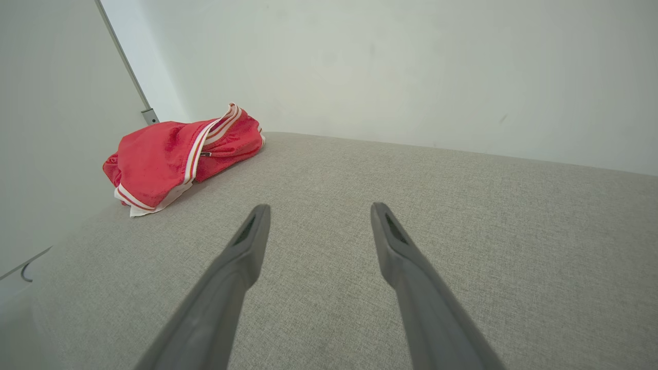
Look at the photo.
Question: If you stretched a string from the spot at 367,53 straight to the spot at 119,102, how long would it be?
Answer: 36.3 in

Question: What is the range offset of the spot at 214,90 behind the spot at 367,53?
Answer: 13.3 in

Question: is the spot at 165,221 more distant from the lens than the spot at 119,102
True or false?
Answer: false

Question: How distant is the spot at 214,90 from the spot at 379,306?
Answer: 38.0 in

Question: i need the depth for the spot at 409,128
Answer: 23.2 in

